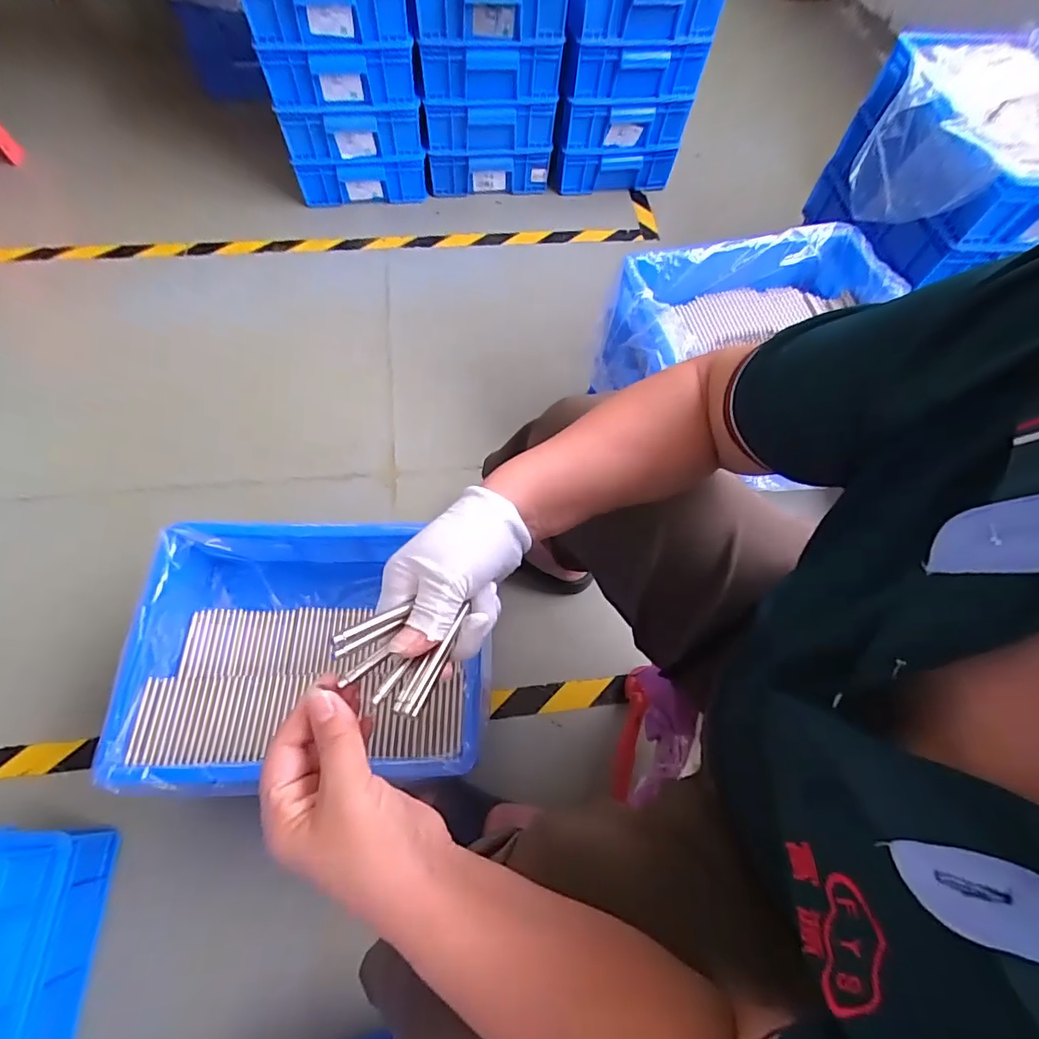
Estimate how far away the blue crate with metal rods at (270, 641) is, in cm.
66.2
